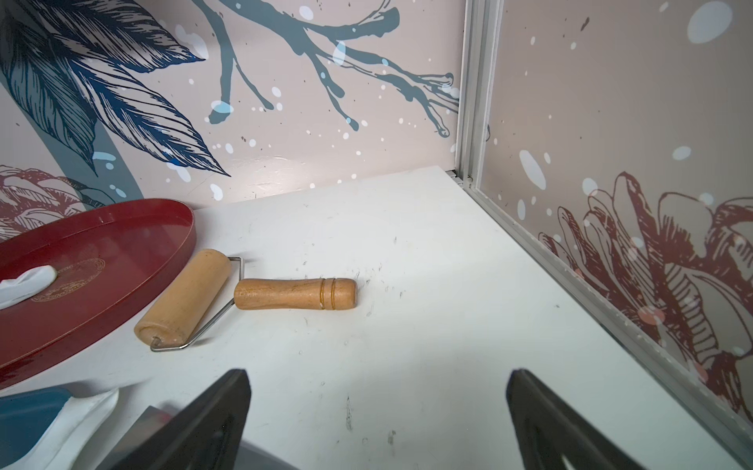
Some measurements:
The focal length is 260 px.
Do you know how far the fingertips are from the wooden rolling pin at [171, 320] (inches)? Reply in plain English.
Around 8.8 inches, I'd say.
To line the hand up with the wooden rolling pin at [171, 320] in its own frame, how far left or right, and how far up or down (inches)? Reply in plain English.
You'd move 7.1 inches left and 3.0 inches down.
